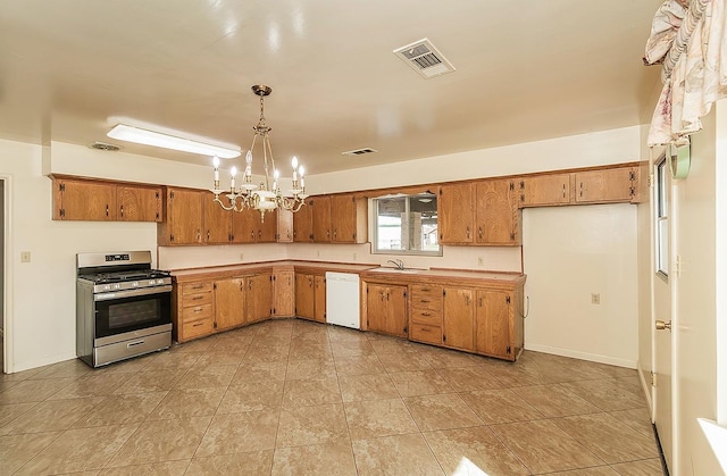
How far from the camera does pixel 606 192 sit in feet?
11.4

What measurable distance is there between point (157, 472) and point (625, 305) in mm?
4628

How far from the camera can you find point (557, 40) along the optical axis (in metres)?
1.91

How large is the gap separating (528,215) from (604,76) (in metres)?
1.99

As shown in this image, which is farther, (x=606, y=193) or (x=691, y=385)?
(x=606, y=193)

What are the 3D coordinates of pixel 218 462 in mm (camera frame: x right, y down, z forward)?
(-978, 1518, 2127)

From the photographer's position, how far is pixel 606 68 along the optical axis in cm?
226

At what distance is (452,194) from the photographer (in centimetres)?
447

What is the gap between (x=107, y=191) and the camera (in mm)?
4172

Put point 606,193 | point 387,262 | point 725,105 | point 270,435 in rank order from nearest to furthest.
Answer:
1. point 725,105
2. point 270,435
3. point 606,193
4. point 387,262

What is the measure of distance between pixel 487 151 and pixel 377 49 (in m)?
2.88

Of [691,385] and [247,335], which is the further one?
[247,335]

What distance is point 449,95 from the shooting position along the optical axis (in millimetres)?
2648

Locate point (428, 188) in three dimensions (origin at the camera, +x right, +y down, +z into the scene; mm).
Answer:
(980, -750, 4727)

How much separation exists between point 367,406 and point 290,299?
330 cm

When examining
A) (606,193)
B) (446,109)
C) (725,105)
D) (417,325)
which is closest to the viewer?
(725,105)

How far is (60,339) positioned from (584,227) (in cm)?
662

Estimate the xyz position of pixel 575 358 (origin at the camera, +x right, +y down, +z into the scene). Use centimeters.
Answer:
(256, 146, 381)

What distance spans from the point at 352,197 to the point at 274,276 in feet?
6.65

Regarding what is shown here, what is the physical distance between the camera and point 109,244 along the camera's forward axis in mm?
4371

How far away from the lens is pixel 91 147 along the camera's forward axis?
402 centimetres

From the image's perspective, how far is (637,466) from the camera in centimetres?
207

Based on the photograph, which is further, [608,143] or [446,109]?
[608,143]
